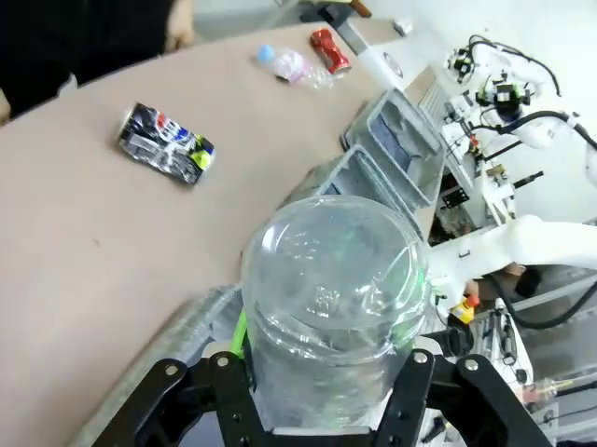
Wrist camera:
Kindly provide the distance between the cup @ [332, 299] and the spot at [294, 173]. The cup @ [332, 299] and the spot at [294, 173] sit about 44.0 centimeters from each other.
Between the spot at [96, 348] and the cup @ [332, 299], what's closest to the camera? Weighing the spot at [96, 348] against the cup @ [332, 299] for camera distance, the nearer is the cup @ [332, 299].
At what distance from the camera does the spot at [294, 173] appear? The camera sees the spot at [294, 173] at a depth of 52.5 centimeters.
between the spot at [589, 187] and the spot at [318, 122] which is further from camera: Between the spot at [589, 187] and the spot at [318, 122], the object deeper in the scene is the spot at [589, 187].
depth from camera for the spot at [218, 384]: Judging by eye, the spot at [218, 384] is 9.3 centimeters from the camera.
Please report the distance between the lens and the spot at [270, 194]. The scene depth at the spot at [270, 194] is 47.6 centimeters.
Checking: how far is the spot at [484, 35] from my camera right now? The photo places the spot at [484, 35] at a depth of 244.4 centimeters.
